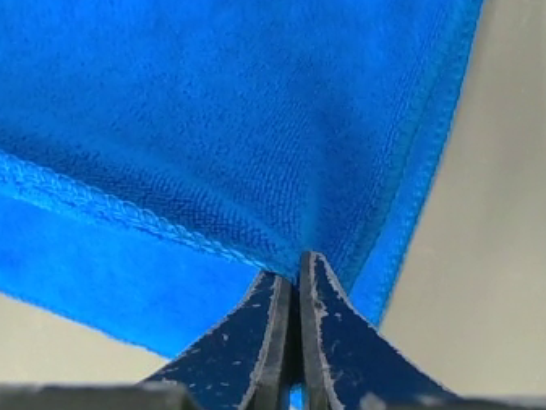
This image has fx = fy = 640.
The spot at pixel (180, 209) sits 17 centimeters from the camera.
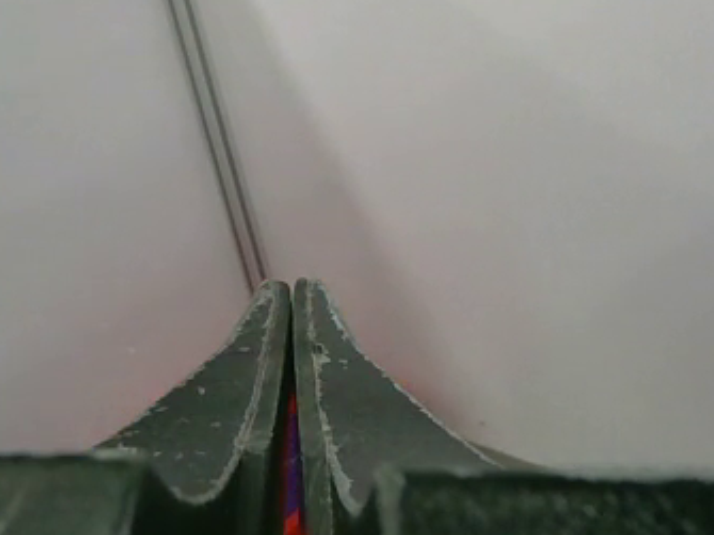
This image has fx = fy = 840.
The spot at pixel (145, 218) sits 107 centimeters from the camera.
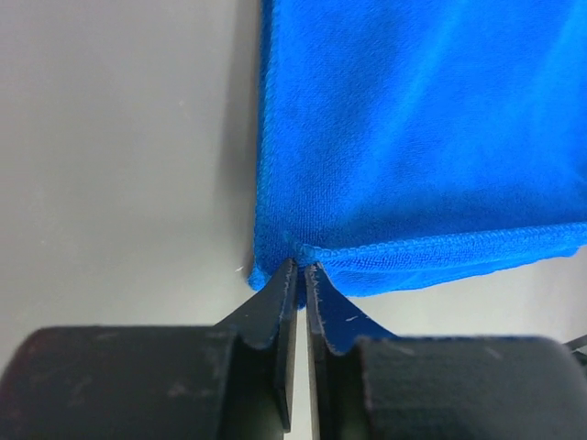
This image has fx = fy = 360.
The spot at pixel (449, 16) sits 19 centimeters from the camera.
